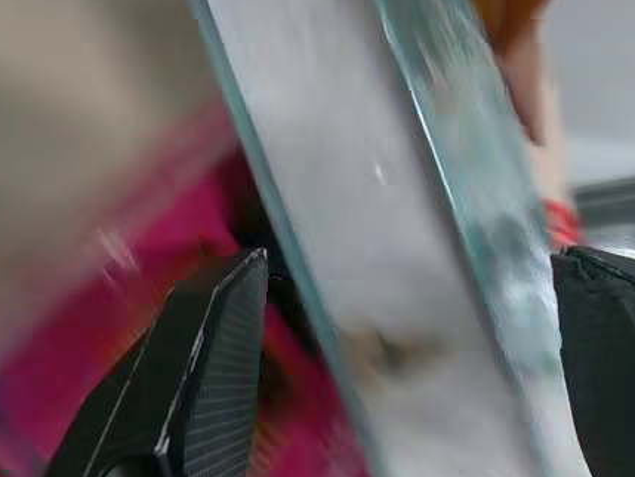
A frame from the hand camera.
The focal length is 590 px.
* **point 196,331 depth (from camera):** 3 in
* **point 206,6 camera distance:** 4 in
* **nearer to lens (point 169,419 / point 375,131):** point 169,419
